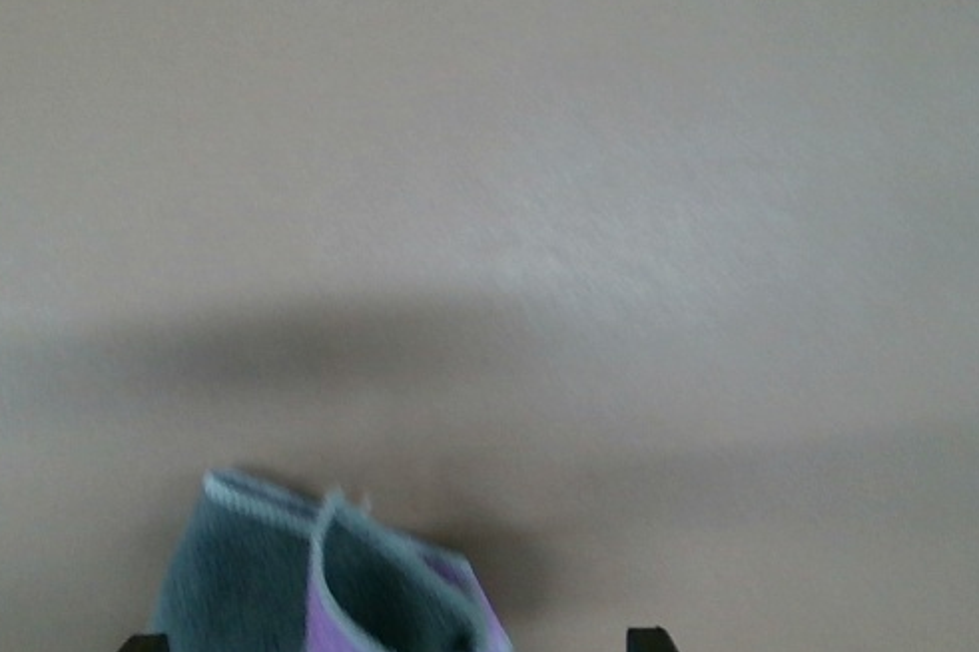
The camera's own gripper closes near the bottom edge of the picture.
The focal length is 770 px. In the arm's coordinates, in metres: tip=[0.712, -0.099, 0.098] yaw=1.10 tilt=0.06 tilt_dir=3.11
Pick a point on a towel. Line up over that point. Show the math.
Towel: pixel (339, 647)
Where the gripper would land: (427, 518)
Offset right in the image ≈ -0.024 m
Offset up in the image ≈ -0.029 m
Image right, in the arm's axes = (cos(yaw), sin(yaw)) = (cos(1.10), sin(1.10)) = (0.454, 0.891)
Image up, in the arm's axes = (-sin(yaw), cos(yaw)) = (-0.891, 0.454)
Move = offset right × image right + offset up × image up = -0.024 × (0.454, 0.891) + (-0.029) × (-0.891, 0.454) = (0.015, -0.035) m
New position = tip + move = (0.712, -0.099) + (0.015, -0.035) = (0.727, -0.134) m
Length of the move = √(0.015² + (-0.035)²) = 0.038 m
Lined up already (within 0.02 m)? 0.038 ≥ 0.02, so no
